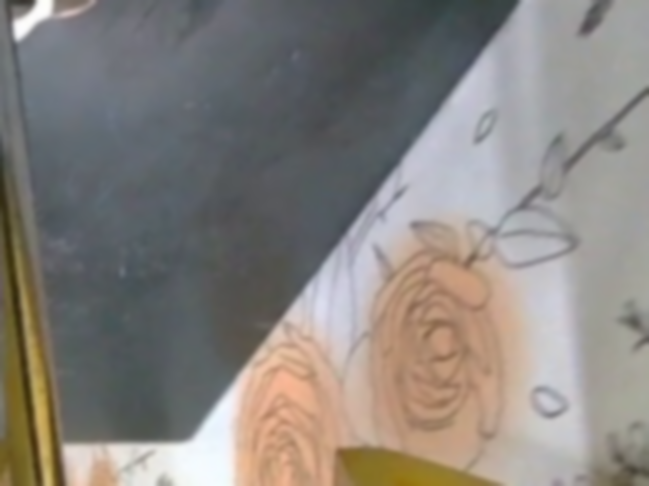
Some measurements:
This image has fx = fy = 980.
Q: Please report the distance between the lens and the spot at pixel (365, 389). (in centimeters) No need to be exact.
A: 13 centimetres
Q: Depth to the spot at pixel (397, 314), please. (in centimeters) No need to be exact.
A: 13 centimetres
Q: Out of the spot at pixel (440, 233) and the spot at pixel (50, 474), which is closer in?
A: the spot at pixel (50, 474)
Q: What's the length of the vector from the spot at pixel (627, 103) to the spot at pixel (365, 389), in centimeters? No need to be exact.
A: 5 centimetres
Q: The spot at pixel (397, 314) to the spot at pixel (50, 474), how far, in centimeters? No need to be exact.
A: 6 centimetres
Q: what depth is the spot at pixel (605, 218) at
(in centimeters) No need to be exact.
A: 9 centimetres
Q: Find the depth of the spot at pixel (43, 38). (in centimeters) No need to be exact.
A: 9 centimetres
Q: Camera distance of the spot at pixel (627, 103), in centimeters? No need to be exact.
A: 9 centimetres
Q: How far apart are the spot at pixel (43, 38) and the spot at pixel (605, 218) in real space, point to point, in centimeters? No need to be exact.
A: 6 centimetres
